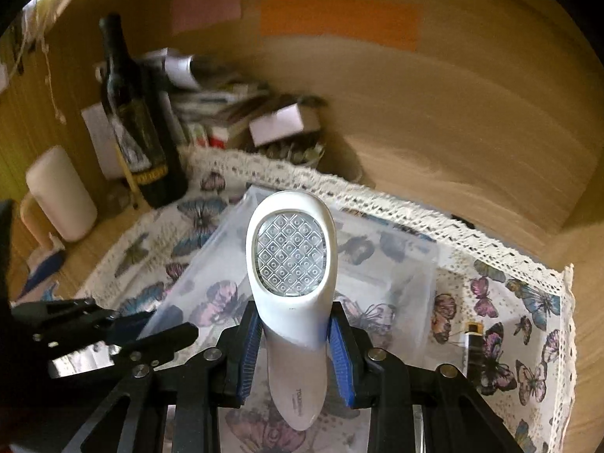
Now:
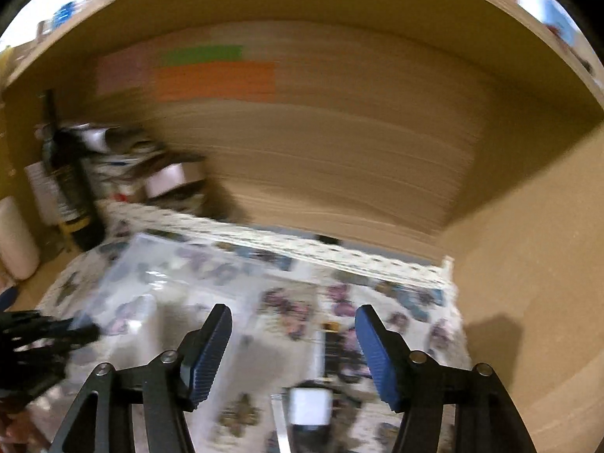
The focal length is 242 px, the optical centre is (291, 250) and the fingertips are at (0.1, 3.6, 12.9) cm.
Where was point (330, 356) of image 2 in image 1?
[475, 364]
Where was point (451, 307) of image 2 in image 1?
[566, 318]
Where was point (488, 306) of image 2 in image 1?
[601, 324]
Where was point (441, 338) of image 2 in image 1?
[552, 349]
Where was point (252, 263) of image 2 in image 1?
[390, 239]
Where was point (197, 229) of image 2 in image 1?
[319, 189]
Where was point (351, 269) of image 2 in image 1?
[489, 260]
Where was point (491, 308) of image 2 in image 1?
[601, 326]
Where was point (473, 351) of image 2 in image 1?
[581, 369]
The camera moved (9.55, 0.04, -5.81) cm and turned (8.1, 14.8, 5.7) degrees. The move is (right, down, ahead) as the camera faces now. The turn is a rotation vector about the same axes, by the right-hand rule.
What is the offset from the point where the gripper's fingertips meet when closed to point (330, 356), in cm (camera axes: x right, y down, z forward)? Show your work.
Match in image 1: (475, 364)
Lens distortion: too large to triangulate
Estimated depth ≈ 24.4 cm
Right of the camera ≈ 4.3 cm
Down from the camera ≈ 11.6 cm
From the fingertips = (right, down, depth) − fingertips = (4.3, 11.6, 24.4) − (0.1, 3.6, 12.9) = (4.2, 8.0, 11.5) cm
Between the fingers? no
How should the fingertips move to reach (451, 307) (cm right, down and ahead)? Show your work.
Match in image 1: (566, 318)
Lens distortion: too large to triangulate
Estimated depth ≈ 25.9 cm
Right of the camera ≈ 20.9 cm
Down from the camera ≈ 7.4 cm
From the fingertips = (right, down, depth) − fingertips = (20.9, 7.4, 25.9) − (0.1, 3.6, 12.9) = (20.8, 3.8, 13.0) cm
Between the fingers? no
